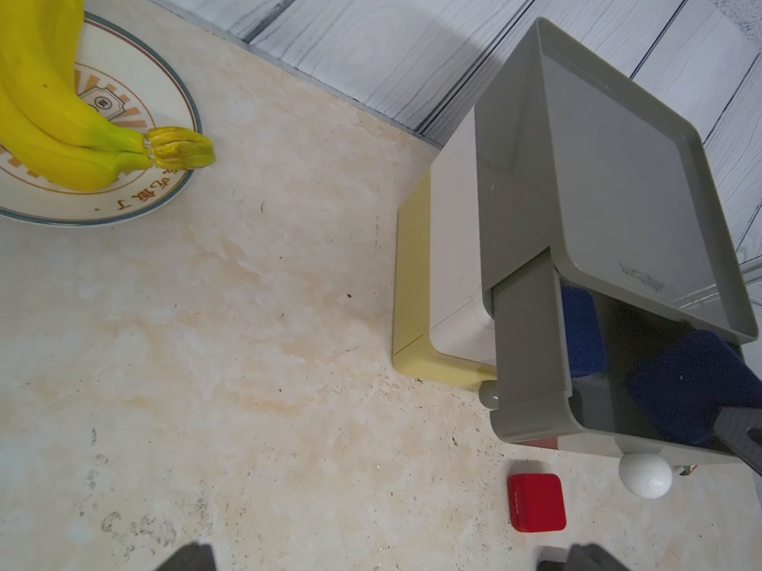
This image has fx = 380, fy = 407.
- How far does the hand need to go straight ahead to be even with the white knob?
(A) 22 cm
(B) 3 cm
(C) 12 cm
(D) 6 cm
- C
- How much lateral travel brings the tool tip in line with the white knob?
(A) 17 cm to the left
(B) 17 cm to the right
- B
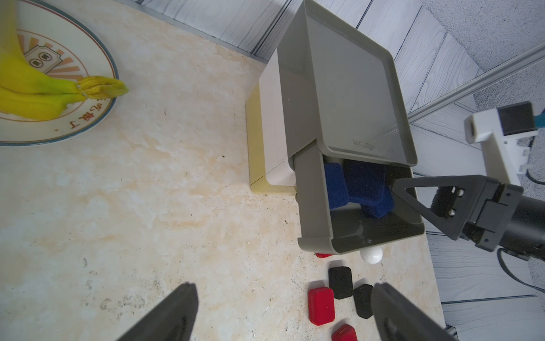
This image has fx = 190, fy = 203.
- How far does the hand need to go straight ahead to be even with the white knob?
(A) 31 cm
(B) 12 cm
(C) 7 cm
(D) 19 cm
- B
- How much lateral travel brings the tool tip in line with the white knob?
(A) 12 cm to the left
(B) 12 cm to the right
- B
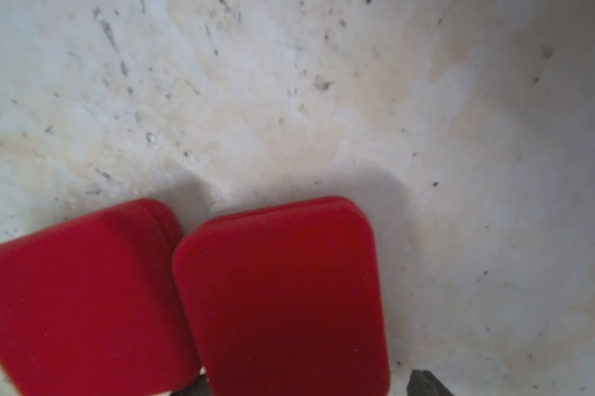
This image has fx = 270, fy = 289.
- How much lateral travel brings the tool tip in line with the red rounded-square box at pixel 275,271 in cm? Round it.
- 1 cm to the left
